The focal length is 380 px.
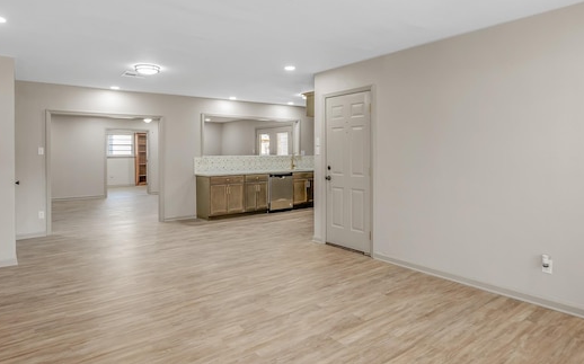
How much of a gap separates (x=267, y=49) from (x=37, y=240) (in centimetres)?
457

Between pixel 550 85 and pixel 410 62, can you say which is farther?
pixel 410 62

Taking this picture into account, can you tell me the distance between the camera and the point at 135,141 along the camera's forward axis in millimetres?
14296

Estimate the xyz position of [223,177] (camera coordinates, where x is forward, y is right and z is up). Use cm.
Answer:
(756, -136, 9)

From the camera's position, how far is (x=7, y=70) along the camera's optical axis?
442 centimetres

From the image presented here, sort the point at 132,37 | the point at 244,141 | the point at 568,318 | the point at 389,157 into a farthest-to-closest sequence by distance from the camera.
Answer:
the point at 244,141, the point at 389,157, the point at 132,37, the point at 568,318

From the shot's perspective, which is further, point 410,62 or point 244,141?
point 244,141

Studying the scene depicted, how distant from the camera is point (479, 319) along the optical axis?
303 centimetres

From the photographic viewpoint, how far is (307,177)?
903 centimetres

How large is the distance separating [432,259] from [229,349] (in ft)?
8.25

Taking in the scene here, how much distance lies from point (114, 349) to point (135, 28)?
278 centimetres

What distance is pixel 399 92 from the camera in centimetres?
439

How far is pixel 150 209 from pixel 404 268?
6.60m

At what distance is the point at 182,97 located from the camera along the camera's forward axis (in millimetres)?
7558

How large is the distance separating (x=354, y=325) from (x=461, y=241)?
5.34 ft

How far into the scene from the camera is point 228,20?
11.1 feet

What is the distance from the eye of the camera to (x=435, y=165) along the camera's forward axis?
4.07 metres

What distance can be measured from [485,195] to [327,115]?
2411 mm

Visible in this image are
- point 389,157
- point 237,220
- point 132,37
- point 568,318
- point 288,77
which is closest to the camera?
point 568,318

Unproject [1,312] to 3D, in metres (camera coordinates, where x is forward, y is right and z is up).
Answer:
(3.17, -2.41, -1.09)

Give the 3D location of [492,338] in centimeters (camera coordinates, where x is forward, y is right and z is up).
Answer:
(272, 141, -110)

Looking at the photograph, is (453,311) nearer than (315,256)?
Yes

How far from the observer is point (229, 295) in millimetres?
3548
